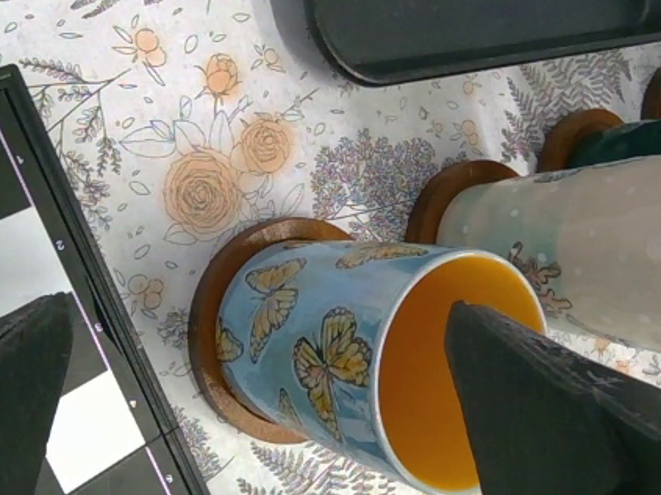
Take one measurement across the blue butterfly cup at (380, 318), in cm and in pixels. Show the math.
Real size ~ 7.6 cm
Endpoints: (327, 445), (412, 245)
Apparent size = sqrt((412 - 327)**2 + (445 - 245)**2) = 217 px
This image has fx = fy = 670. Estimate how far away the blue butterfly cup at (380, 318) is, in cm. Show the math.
Distance = focal length * real size / apparent size = 670 * 7.6 / 217 = 23.5 cm
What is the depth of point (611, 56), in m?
0.475
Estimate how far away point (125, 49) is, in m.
0.291
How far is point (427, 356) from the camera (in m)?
0.268
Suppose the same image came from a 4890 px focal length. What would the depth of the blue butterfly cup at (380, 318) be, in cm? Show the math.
Distance = focal length * real size / apparent size = 4890 * 7.6 / 217 = 171.3 cm
